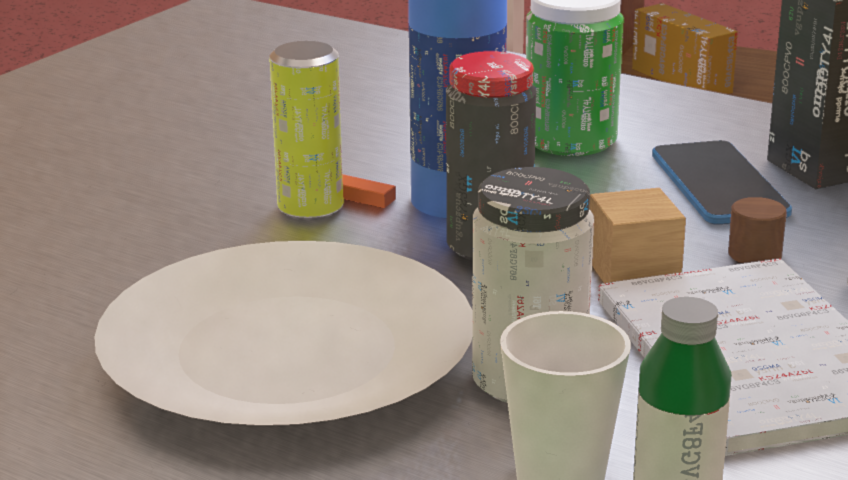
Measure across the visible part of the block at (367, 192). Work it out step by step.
True size: about 4.3 cm
Opposite edges: (343, 187), (395, 198)
Apparent size = sqrt((395 - 343)^2 + (198 - 187)^2) = 53 px
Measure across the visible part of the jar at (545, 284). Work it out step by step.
True size: about 7.2 cm
Opposite edges: (473, 284), (590, 285)
Apparent size = sqrt((590 - 473)^2 + (285 - 284)^2) = 117 px
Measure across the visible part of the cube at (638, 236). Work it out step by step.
True size: about 6.6 cm
Opposite edges: (634, 190), (642, 277)
Apparent size = sqrt((642 - 634)^2 + (277 - 190)^2) = 87 px
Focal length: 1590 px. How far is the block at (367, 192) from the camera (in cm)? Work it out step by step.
Depth = focal length * true size / apparent size = 1590 * 4.3 / 53 = 129.0 cm
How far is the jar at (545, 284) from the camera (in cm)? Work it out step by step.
Depth = focal length * true size / apparent size = 1590 * 7.2 / 117 = 97.8 cm
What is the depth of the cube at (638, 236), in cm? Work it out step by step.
Depth = focal length * true size / apparent size = 1590 * 6.6 / 87 = 120.6 cm
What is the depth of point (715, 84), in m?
2.396
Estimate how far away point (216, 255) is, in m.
1.160
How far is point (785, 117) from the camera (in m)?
1.327
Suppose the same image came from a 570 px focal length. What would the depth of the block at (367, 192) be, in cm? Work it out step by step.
Depth = focal length * true size / apparent size = 570 * 4.3 / 53 = 46.2 cm
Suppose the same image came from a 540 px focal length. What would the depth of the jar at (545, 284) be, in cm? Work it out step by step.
Depth = focal length * true size / apparent size = 540 * 7.2 / 117 = 33.2 cm
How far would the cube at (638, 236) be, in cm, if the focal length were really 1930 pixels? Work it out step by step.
Depth = focal length * true size / apparent size = 1930 * 6.6 / 87 = 146.4 cm
